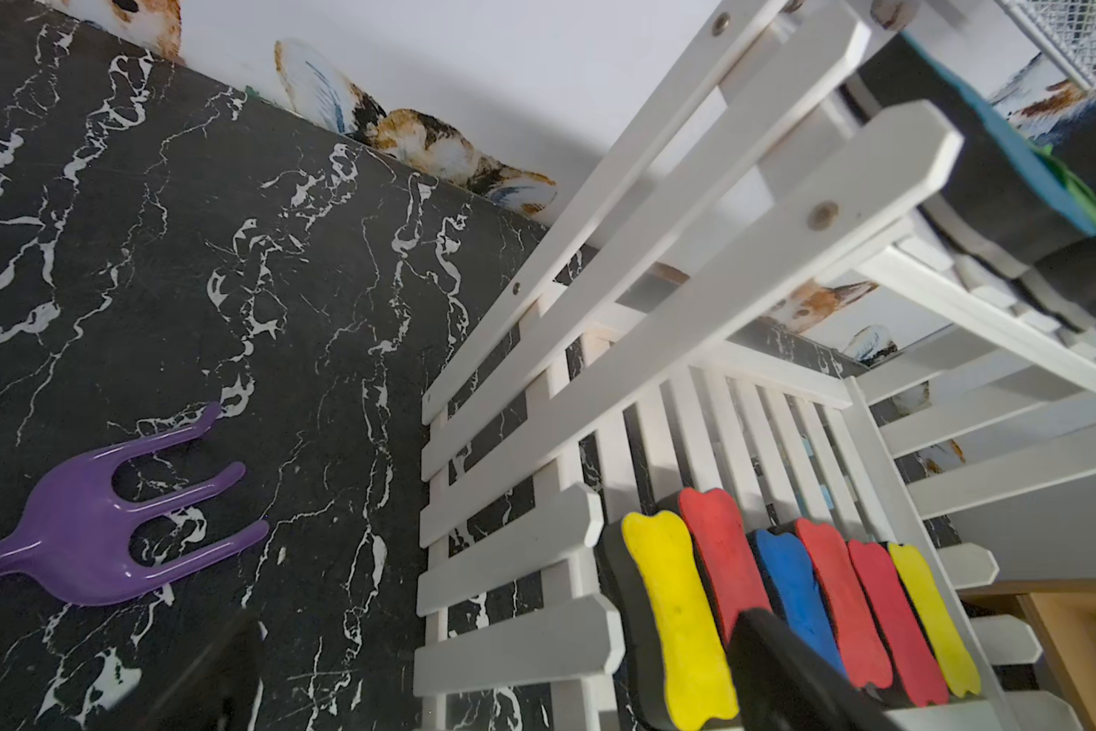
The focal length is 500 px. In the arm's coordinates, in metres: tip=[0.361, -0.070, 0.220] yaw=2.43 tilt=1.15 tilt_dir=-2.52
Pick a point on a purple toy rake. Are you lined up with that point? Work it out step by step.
Purple toy rake: pixel (67, 544)
Going straight down, the gripper lands at: (297, 697)
Error right in the picture ≈ -0.114 m
Error up in the picture ≈ 0.051 m
Picture right, in the arm's axes = (cos(yaw), sin(yaw)) = (cos(2.43), sin(2.43)) = (-0.757, 0.653)
Picture up, in the arm's axes = (-sin(yaw), cos(yaw)) = (-0.653, -0.757)
Move = error right × picture right + error up × picture up = -0.114 × (-0.757, 0.653) + 0.051 × (-0.653, -0.757) = (0.053, -0.113) m
Goal = tip + move = (0.361, -0.070) + (0.053, -0.113) = (0.414, -0.183) m
Length of the move = √(0.053² + (-0.113)²) = 0.125 m
Lined up (within 0.02 m)? 0.125 ≥ 0.02, so no
